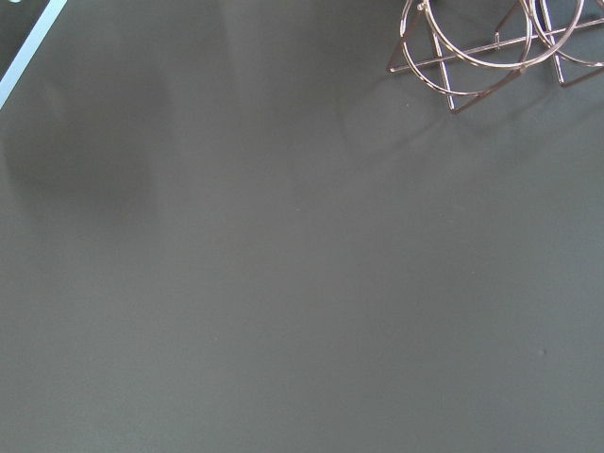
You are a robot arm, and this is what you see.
Question: Please tell me the depth of the spot at pixel (78, 207) as seen from the camera. (Unit: cm) Roughly is fine. Digits only.
Answer: 36

Question: I'd like to know the distance between the spot at pixel (94, 44) and the spot at pixel (350, 82). (Unit: cm) Roughly is fine. Digits only.
Answer: 21

Question: what is distance of the spot at pixel (350, 82) to the camera
(Unit: cm) Roughly is fine. Digits only.
Answer: 35

Question: Depth to the spot at pixel (505, 57), please. (Unit: cm) Roughly is fine. Digits only.
Answer: 35

